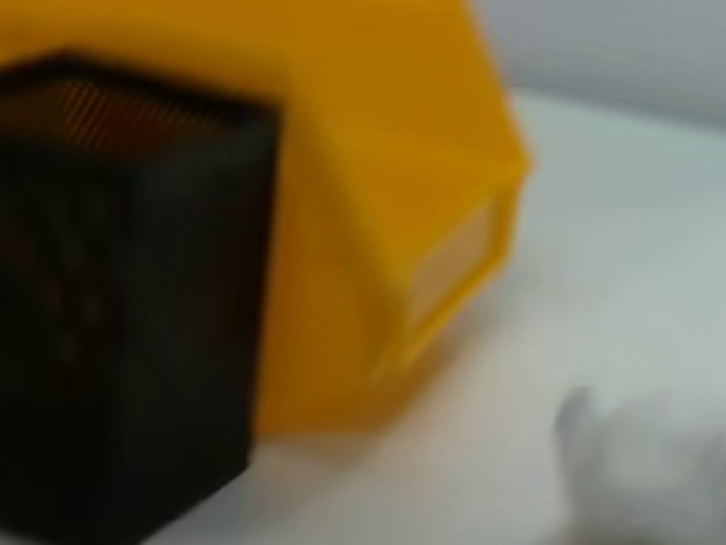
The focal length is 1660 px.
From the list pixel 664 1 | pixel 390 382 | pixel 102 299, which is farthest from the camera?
pixel 664 1

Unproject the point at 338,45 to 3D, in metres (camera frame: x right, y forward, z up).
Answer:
(-0.008, 0.568, 0.078)

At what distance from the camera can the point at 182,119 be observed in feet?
1.443

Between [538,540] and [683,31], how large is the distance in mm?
502

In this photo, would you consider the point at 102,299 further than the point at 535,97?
No

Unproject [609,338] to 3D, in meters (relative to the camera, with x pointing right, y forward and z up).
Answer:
(0.087, 0.592, -0.023)

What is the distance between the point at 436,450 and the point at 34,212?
0.162 metres

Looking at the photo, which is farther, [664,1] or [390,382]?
[664,1]

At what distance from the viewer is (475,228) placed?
1.736 ft

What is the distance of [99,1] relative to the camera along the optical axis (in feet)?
1.957

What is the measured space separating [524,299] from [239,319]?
206 millimetres

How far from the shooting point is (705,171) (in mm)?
800

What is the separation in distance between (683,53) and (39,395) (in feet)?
1.881

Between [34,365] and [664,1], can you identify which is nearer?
[34,365]

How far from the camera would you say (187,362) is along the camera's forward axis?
0.419m

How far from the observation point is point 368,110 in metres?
0.575

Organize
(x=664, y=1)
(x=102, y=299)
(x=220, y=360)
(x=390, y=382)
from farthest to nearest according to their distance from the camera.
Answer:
(x=664, y=1) > (x=390, y=382) > (x=220, y=360) > (x=102, y=299)

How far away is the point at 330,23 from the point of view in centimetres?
56.7

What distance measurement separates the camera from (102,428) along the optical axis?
1.308 feet

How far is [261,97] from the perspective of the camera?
1.428 ft

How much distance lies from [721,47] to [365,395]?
44.3 cm

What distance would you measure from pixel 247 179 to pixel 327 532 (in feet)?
0.321

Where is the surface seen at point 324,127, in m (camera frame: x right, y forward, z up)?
(-0.010, 0.436, 0.038)
